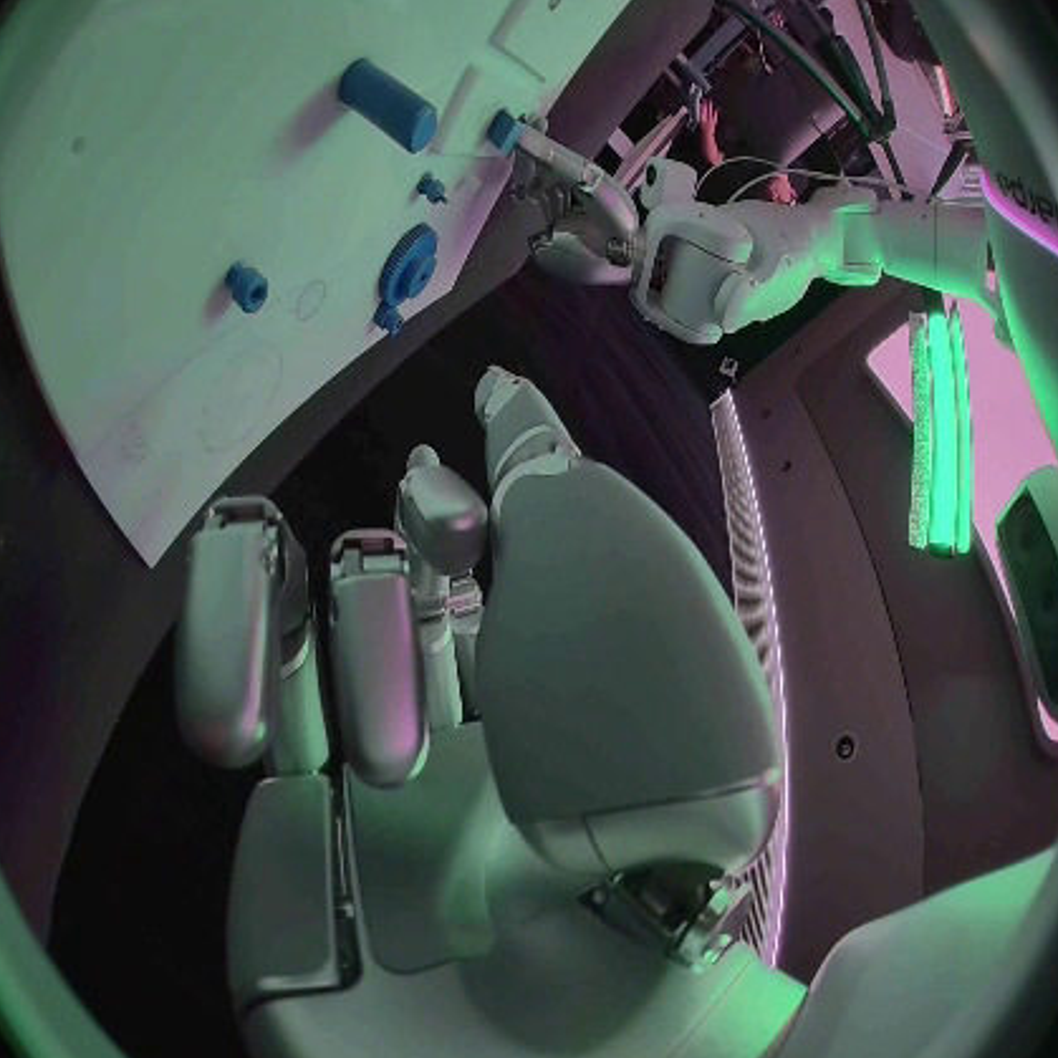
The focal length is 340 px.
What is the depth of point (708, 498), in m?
2.160
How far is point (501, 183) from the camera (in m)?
0.286
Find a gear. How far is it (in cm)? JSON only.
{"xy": [407, 271], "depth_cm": 22.9}
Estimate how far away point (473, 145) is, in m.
0.182
